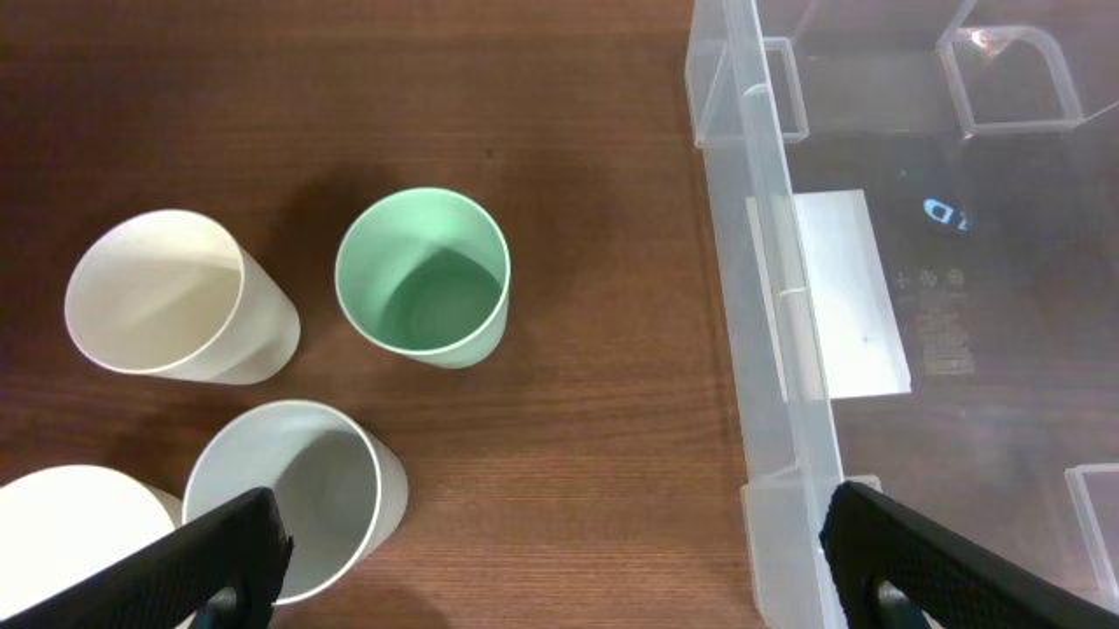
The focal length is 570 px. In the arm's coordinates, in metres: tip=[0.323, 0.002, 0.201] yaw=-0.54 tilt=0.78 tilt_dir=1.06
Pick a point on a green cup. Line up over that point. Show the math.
Green cup: at (422, 269)
Going straight down, the gripper lands at: (568, 508)
Error right in the picture ≈ -0.082 m
Error up in the picture ≈ 0.126 m
Picture right, in the arm's axes = (cos(yaw), sin(yaw)) = (cos(-0.54), sin(-0.54)) = (0.858, -0.514)
Picture up, in the arm's axes = (-sin(yaw), cos(yaw)) = (0.514, 0.858)
Move = error right × picture right + error up × picture up = -0.082 × (0.858, -0.514) + 0.126 × (0.514, 0.858) = (-0.006, 0.150) m
Goal = tip + move = (0.323, 0.002) + (-0.006, 0.150) = (0.317, 0.152) m
Length of the move = √((-0.006)² + 0.150²) = 0.150 m
Lined up before moving (within 0.02 m)? 0.150 ≥ 0.02, so no
